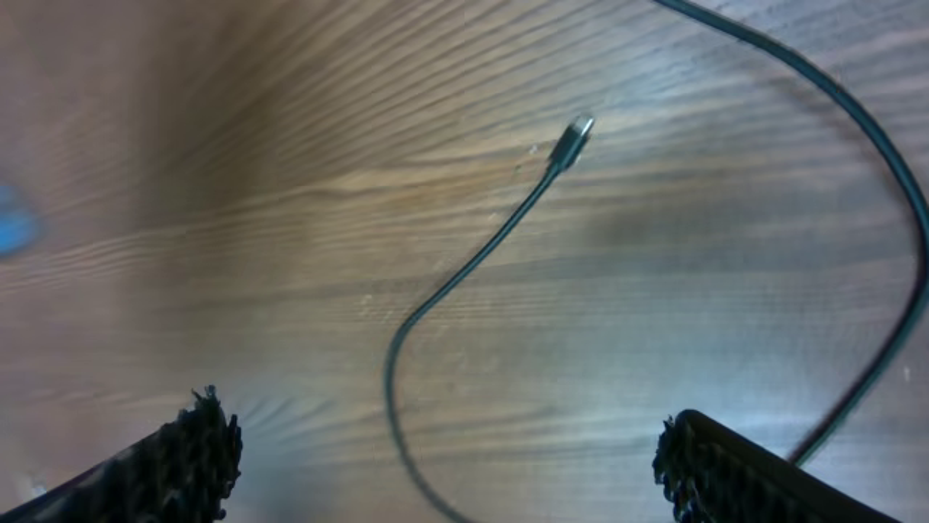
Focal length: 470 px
1. Determine the left-right offset of the connector at (572,140) from the fingertips. Give it in m.
0.056 meters to the right
2. Please tell me if, in the camera image, the end effector must shift up or down to be aimed at the connector at (572,140).
up
3. How far away along the pointing direction is the connector at (572,140) from the gripper fingertips (m)?
~0.170 meters
